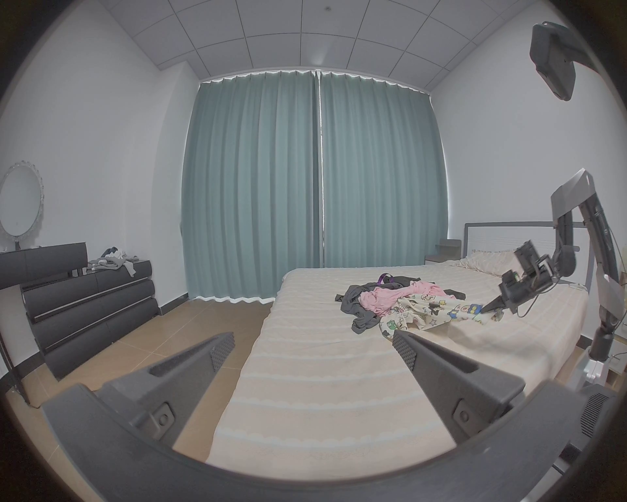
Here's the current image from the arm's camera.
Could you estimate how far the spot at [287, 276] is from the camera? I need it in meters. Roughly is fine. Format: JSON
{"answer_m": 1.3}

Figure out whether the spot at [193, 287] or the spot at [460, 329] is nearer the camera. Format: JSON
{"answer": "spot at [460, 329]"}

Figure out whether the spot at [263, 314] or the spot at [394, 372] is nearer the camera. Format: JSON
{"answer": "spot at [394, 372]"}

